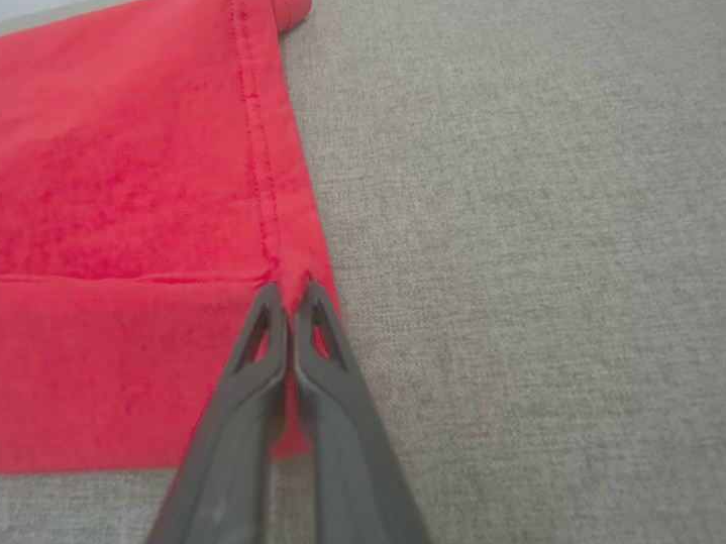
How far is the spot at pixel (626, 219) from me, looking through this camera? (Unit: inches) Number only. 5.8
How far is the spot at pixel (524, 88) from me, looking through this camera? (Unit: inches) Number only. 7.2
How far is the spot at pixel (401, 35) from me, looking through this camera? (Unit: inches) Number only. 8.3
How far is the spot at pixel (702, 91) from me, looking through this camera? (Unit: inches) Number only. 6.9
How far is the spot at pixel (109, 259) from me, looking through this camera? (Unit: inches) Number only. 5.3
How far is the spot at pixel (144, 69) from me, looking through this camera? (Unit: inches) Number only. 6.5
